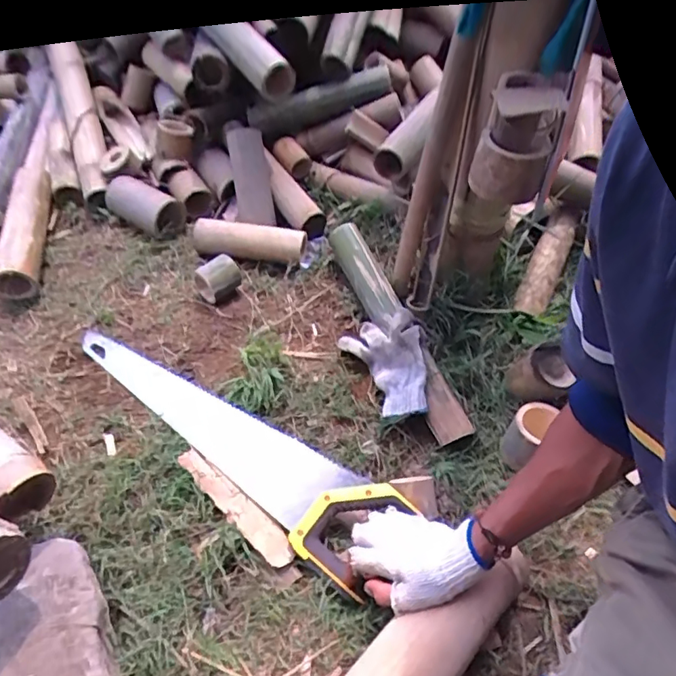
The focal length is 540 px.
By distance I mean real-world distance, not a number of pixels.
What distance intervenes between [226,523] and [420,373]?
0.341 meters

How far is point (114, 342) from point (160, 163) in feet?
1.392

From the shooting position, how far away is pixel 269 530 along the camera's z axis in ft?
2.319

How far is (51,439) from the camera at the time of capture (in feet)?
2.430

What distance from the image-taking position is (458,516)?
0.742 meters

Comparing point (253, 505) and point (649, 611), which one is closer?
point (649, 611)

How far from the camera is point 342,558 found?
699 mm

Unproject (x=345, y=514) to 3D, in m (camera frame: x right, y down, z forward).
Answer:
(0.010, 0.230, 0.707)

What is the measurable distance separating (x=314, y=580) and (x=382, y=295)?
43.6cm

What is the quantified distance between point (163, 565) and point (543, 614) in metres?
0.466

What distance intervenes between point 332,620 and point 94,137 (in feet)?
3.541

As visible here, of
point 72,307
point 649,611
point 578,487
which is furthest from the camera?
point 72,307

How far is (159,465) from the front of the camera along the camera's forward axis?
2.396ft

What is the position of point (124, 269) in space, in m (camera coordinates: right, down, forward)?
(-0.377, -0.120, 0.957)

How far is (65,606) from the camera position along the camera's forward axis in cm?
57.4

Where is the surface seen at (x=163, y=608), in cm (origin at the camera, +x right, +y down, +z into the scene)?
(-20.5, 31.7, 63.5)

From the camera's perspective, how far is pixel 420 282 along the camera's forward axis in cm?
89.6

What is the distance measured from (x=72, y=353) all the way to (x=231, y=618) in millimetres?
454

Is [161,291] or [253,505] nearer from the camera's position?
[253,505]

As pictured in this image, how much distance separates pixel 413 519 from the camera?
2.143 ft

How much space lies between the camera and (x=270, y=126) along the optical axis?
1075mm

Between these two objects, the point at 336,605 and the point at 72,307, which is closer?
the point at 336,605

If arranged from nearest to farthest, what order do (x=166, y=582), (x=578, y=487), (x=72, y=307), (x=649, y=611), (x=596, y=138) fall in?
(x=649, y=611)
(x=578, y=487)
(x=166, y=582)
(x=72, y=307)
(x=596, y=138)
